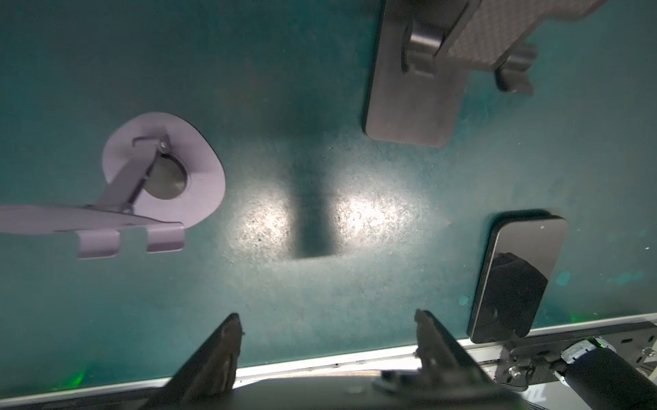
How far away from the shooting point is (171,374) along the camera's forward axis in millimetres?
245

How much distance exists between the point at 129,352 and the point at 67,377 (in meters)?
0.071

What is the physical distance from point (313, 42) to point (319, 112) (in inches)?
1.69

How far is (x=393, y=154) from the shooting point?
7.49 inches

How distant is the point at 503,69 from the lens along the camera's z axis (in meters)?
0.121

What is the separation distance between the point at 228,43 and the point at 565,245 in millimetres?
353

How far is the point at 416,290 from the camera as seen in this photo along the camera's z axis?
237 millimetres

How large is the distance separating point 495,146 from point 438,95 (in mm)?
72

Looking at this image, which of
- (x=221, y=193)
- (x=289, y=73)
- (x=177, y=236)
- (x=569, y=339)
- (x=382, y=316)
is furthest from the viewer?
(x=569, y=339)

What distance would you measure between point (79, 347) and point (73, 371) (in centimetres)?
3.3

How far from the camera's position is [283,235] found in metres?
0.204

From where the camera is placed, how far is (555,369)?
27.7 cm

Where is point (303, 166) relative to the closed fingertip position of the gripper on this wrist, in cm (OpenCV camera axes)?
(-1.6, -7.5, 9.3)

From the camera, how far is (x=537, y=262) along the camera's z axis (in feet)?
0.752

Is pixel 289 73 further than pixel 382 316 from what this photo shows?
No

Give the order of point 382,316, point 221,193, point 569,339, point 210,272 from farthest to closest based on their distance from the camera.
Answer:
1. point 569,339
2. point 382,316
3. point 210,272
4. point 221,193

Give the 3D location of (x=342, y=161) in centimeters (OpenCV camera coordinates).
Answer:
(1.4, -2.9, 18.8)

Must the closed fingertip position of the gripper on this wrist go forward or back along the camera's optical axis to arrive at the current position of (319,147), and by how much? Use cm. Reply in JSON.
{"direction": "forward", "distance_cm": 8.9}

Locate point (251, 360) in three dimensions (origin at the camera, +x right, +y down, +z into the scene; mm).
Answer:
(-79, 164, 249)

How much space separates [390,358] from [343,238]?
0.159m

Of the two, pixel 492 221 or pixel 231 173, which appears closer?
pixel 231 173

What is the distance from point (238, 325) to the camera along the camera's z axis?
0.092m

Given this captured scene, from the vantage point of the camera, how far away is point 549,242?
222 mm

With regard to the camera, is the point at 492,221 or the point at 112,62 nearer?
the point at 112,62

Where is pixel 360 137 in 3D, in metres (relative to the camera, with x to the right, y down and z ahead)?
(0.028, -0.046, 0.183)

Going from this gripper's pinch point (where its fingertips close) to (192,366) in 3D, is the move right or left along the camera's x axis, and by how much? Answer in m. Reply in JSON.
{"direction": "left", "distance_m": 0.037}

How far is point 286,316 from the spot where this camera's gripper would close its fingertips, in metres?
0.157
